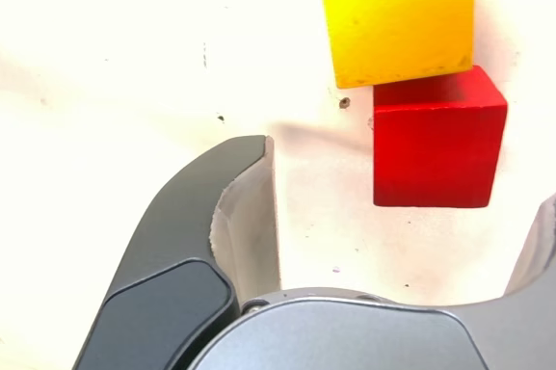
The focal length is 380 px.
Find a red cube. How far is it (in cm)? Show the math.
Position in the image: (436, 141)
Opposite edges: (373, 136), (502, 136)
Apparent size = 502 − 373 = 129 px
Real size ≈ 4.0 cm
Distance from the camera = focal length × real size ÷ apparent size = 380 × 4.0 ÷ 129 = 11.8 cm
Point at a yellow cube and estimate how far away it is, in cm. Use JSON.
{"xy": [397, 12], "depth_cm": 10.7}
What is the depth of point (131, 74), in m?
0.184
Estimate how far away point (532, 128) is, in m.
0.155
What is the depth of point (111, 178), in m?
0.226
